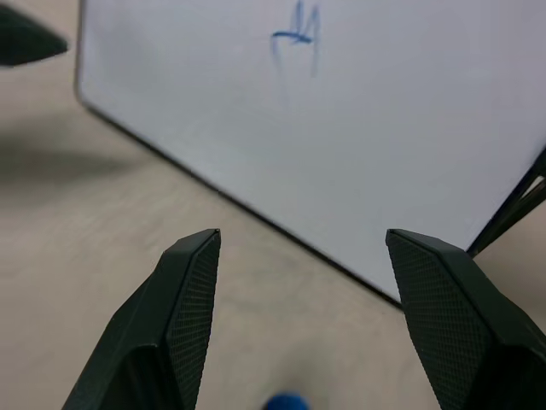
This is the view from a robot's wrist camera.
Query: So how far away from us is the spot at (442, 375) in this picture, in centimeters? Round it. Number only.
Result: 7
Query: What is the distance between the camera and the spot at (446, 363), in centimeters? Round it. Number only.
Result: 7
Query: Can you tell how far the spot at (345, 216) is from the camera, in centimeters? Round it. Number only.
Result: 20
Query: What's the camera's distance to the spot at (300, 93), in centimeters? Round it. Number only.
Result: 19
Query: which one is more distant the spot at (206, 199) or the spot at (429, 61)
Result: spot at (206, 199)
